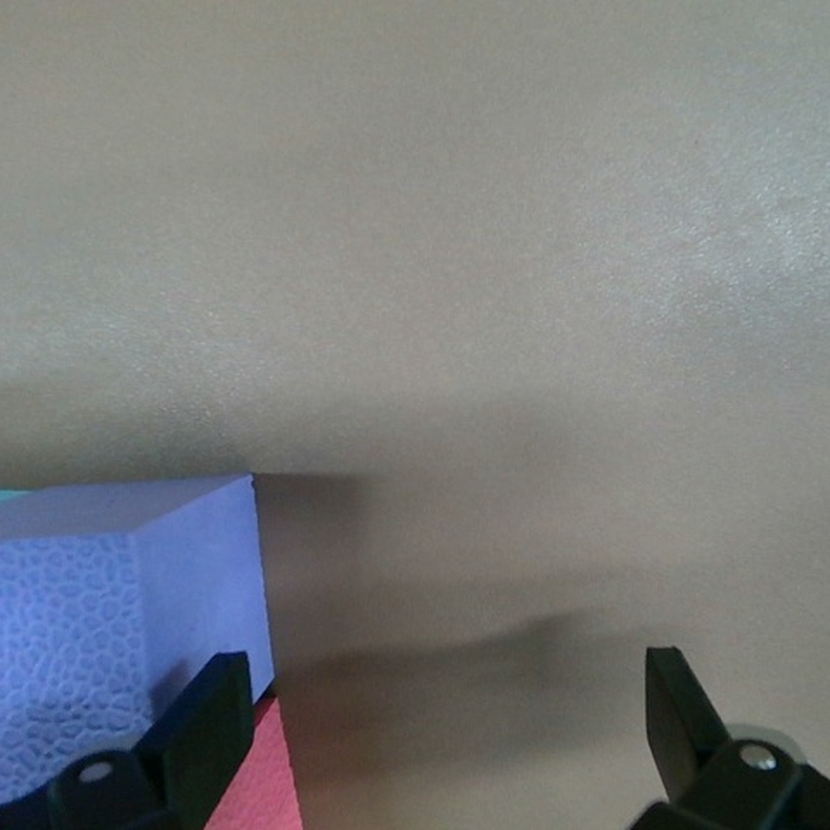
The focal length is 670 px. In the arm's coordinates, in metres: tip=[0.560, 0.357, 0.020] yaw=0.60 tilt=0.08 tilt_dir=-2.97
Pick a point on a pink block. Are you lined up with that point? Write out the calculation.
Pink block: at (260, 799)
Where the gripper would land: (459, 624)
Gap right in the picture ≈ -0.054 m
Gap up in the picture ≈ -0.045 m
Picture right, in the arm's axes = (cos(yaw), sin(yaw)) = (cos(0.60), sin(0.60)) = (0.825, 0.565)
Picture up, in the arm's axes = (-sin(yaw), cos(yaw)) = (-0.565, 0.825)
Move = gap right × picture right + gap up × picture up = -0.054 × (0.825, 0.565) + (-0.045) × (-0.565, 0.825) = (-0.019, -0.068) m
Target = tip + move = (0.560, 0.357) + (-0.019, -0.068) = (0.541, 0.289) m
Length of the move = √((-0.019)² + (-0.068)²) = 0.071 m
Lined up (within 0.02 m)? 0.071 ≥ 0.02, so no
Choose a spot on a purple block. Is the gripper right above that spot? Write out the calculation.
Purple block: at (87, 597)
Where the gripper would land: (459, 624)
Gap right in the picture ≈ -0.067 m
Gap up in the picture ≈ 0.029 m
Picture right, in the arm's axes = (cos(yaw), sin(yaw)) = (cos(0.60), sin(0.60)) = (0.825, 0.565)
Picture up, in the arm's axes = (-sin(yaw), cos(yaw)) = (-0.565, 0.825)
Move = gap right × picture right + gap up × picture up = -0.067 × (0.825, 0.565) + 0.029 × (-0.565, 0.825) = (-0.072, -0.014) m
Target = tip + move = (0.560, 0.357) + (-0.072, -0.014) = (0.488, 0.343) m
Length of the move = √((-0.072)² + (-0.014)²) = 0.073 m
Lined up (within 0.02 m)? 0.073 ≥ 0.02, so no
